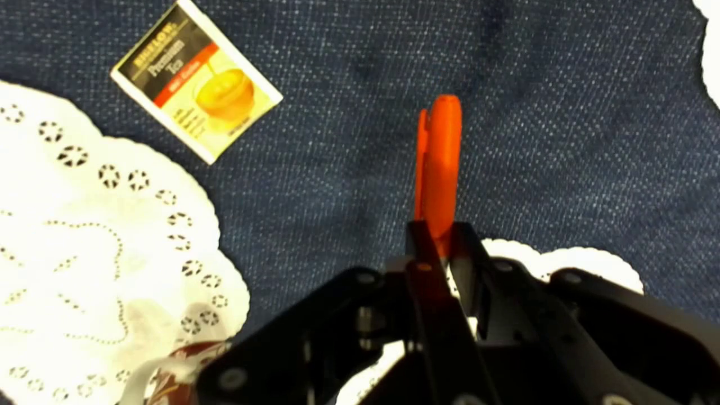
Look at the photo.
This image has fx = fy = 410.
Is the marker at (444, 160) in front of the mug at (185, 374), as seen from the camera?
Yes.
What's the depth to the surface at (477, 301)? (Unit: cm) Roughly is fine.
13 centimeters.
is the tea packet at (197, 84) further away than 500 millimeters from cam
No.
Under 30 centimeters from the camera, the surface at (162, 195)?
Yes.
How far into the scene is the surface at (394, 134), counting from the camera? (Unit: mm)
226 millimeters.
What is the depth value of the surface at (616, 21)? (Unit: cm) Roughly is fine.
21 centimeters.
